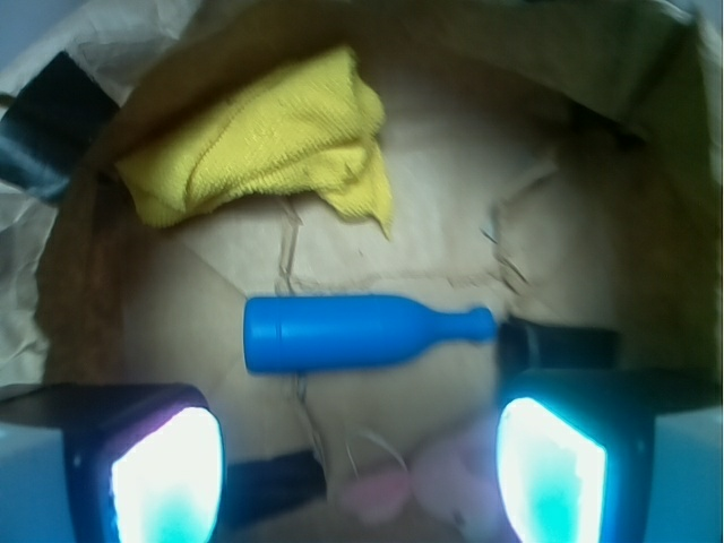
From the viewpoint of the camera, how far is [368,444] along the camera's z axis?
0.182 metres

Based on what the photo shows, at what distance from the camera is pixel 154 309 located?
0.188 m

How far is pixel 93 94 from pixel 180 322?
116mm

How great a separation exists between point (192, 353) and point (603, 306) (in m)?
0.205

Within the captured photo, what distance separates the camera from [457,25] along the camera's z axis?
128 mm

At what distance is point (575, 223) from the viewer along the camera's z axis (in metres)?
0.180

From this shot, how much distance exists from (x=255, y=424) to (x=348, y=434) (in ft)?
0.154

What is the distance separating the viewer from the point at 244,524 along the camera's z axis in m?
0.179

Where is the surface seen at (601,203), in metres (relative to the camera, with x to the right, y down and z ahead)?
(0.127, -0.036, 0.177)

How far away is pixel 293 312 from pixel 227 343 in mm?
52

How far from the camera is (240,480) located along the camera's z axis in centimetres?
18.0

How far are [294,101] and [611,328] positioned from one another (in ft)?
0.585

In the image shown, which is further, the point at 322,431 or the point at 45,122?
the point at 322,431

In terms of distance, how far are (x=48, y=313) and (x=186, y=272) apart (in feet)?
0.254

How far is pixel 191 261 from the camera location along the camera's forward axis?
19.0cm

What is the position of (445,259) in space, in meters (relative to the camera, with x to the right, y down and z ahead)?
(0.050, -0.009, 0.186)

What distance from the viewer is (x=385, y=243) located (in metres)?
0.189

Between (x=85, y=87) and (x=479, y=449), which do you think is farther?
(x=479, y=449)

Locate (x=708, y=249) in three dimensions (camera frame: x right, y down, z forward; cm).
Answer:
(10.0, -0.8, 9.3)

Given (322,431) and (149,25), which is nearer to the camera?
(149,25)

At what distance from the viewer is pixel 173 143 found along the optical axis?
150mm
